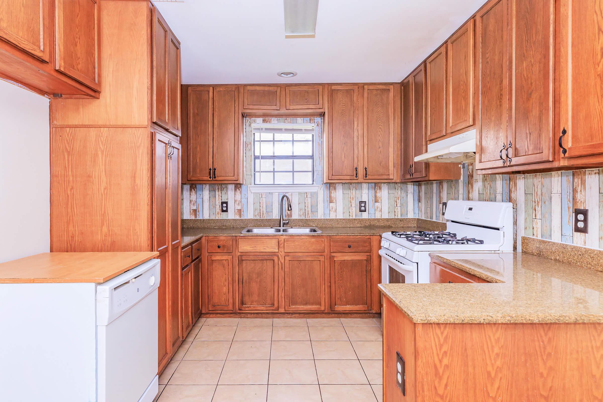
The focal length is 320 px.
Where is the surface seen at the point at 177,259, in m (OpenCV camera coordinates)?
(-0.94, 0.44, 2.41)

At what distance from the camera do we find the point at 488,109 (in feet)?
6.35

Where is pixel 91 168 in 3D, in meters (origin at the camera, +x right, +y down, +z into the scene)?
(-1.25, -0.19, 1.89)

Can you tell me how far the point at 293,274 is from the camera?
3.17 metres

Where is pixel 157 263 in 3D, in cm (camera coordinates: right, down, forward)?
(-82, 35, 181)

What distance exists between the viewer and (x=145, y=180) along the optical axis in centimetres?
192

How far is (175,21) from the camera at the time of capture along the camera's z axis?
7.20 ft

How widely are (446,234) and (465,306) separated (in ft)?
5.69

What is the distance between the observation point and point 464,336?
100 centimetres

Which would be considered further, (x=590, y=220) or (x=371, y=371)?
(x=371, y=371)

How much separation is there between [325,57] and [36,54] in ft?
6.55

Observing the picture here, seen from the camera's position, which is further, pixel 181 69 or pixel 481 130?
pixel 181 69

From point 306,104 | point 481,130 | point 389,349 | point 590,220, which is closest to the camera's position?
point 389,349

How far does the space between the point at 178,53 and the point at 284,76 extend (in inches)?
41.9

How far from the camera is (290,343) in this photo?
266 centimetres

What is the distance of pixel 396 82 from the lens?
339 cm

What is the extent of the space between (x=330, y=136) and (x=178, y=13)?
1789 mm

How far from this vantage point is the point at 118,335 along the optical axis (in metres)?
1.42

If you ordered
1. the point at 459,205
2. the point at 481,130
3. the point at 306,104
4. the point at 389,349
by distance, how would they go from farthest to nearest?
the point at 306,104, the point at 459,205, the point at 481,130, the point at 389,349

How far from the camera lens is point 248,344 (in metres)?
2.65

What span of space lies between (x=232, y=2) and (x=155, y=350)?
2122 millimetres

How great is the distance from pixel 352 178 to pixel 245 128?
1.36m

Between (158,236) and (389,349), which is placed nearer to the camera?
(389,349)
